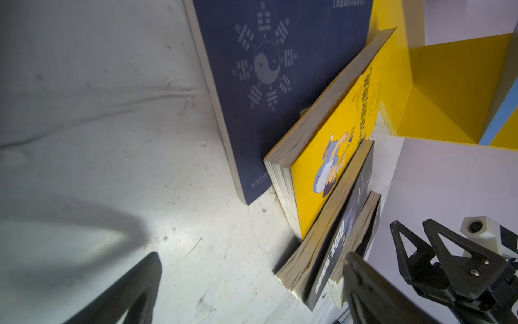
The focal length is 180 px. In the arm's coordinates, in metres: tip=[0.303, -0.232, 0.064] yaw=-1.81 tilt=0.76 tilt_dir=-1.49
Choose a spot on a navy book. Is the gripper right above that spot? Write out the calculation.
Navy book: pixel (276, 49)
Spot straight below the gripper: (206, 223)
Offset right in the picture: about 0.050 m
Offset up in the picture: about 0.110 m
Picture right, in the arm's axes = (cos(yaw), sin(yaw)) = (cos(-1.81), sin(-1.81)) = (-0.237, -0.972)
Picture up, in the arm's axes = (-sin(yaw), cos(yaw)) = (0.972, -0.237)
Move = offset right * picture right + offset up * picture up = 0.050 * (-0.237, -0.972) + 0.110 * (0.972, -0.237) = (0.095, -0.075) m
Goal = tip + move = (0.303, -0.232) + (0.095, -0.075) = (0.398, -0.307) m
Distance to move = sqrt(0.095^2 + (-0.075)^2) = 0.121 m
Lined up (within 0.02 m)? 0.121 >= 0.02, so no
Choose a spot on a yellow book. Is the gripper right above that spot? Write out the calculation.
Yellow book: pixel (306, 162)
Spot straight below the gripper: (206, 223)
Offset right in the picture: about 0.064 m
Offset up in the picture: about 0.038 m
Picture right, in the arm's axes = (cos(yaw), sin(yaw)) = (cos(-1.81), sin(-1.81)) = (-0.237, -0.972)
Picture up, in the arm's axes = (-sin(yaw), cos(yaw)) = (0.972, -0.237)
Move = offset right * picture right + offset up * picture up = 0.064 * (-0.237, -0.972) + 0.038 * (0.972, -0.237) = (0.022, -0.071) m
Goal = tip + move = (0.303, -0.232) + (0.022, -0.071) = (0.325, -0.303) m
Distance to move = sqrt(0.022^2 + (-0.071)^2) = 0.074 m
Lined up (within 0.02 m)? 0.074 >= 0.02, so no
